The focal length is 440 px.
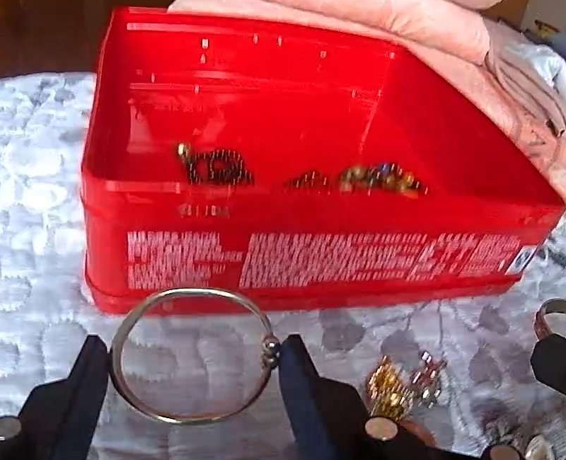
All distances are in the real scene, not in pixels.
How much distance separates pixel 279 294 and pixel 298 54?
0.239 m

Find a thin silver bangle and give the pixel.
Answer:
[192, 298]

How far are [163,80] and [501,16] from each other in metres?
3.582

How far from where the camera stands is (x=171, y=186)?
136 millimetres

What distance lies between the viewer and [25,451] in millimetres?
61

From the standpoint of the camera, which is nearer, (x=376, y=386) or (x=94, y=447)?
(x=94, y=447)

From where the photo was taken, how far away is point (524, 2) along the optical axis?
2789 millimetres

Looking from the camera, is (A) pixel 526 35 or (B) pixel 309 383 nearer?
(B) pixel 309 383

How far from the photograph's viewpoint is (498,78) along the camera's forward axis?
0.860 meters

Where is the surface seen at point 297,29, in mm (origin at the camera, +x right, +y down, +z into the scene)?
(18, -164, 333)

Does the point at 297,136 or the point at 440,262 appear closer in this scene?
the point at 440,262

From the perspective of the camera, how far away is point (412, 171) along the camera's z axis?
0.335 m

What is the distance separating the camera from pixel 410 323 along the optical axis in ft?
0.695

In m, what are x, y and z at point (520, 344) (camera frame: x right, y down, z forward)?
(0.141, 0.063, 0.220)

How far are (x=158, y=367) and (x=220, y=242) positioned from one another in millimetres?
57

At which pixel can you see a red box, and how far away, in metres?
(305, 266), 0.176 metres

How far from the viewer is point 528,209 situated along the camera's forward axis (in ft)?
0.631

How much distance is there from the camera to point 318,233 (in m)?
0.165

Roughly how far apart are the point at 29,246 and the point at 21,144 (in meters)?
0.098
